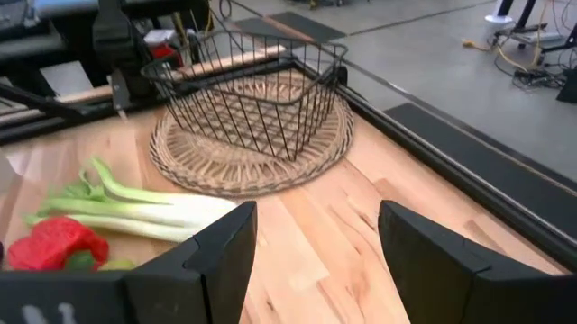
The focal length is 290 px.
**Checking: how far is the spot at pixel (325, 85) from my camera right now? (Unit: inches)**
Approximately 25.5 in

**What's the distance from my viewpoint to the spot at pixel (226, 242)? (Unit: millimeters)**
Approximately 73 mm

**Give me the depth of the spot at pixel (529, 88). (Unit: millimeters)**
Approximately 2474 mm

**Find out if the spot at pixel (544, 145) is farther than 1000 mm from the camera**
Yes

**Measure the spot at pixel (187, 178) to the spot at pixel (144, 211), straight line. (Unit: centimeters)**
Approximately 10.0 cm

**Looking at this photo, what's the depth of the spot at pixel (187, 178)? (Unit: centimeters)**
Approximately 45.7 cm

